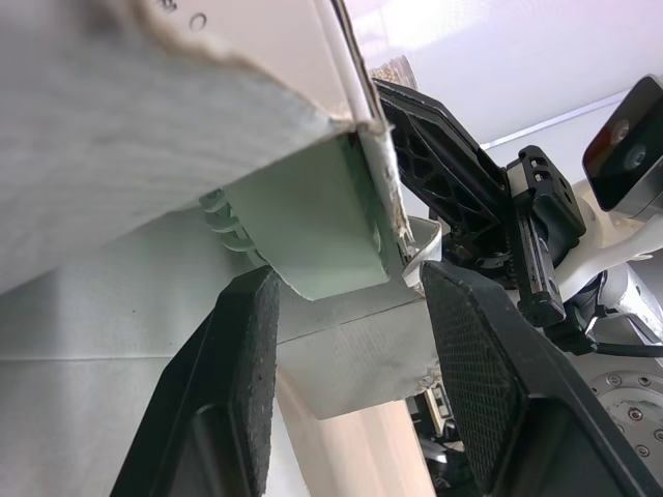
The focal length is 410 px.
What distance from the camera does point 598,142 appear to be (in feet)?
0.547

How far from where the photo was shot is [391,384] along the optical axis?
199 mm

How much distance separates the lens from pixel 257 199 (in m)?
0.089

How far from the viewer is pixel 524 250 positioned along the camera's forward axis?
0.146 m

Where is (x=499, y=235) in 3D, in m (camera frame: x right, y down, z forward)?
(0.069, -0.006, 0.166)

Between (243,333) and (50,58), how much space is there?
0.151ft

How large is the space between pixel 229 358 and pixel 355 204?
43mm

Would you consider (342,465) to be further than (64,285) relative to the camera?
Yes

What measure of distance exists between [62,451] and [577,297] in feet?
0.631

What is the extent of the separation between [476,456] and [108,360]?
0.106 meters

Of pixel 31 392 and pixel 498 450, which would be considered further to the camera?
pixel 31 392

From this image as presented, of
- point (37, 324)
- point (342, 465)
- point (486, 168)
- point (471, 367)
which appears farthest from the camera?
point (342, 465)

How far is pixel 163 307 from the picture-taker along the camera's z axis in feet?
0.506

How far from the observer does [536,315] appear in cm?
13.3

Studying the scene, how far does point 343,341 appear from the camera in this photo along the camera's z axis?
17.6 cm

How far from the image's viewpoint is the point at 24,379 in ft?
0.316

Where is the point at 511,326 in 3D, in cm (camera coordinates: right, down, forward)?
(2.9, 1.2, 6.7)

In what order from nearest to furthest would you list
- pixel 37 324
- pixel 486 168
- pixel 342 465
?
pixel 37 324 < pixel 486 168 < pixel 342 465

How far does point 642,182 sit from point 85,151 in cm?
16.5

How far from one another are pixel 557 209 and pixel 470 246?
0.035m

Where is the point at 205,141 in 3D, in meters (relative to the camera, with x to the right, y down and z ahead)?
(-0.019, -0.017, 0.061)

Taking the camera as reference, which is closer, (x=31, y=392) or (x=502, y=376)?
(x=502, y=376)

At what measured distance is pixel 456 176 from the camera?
0.151 metres
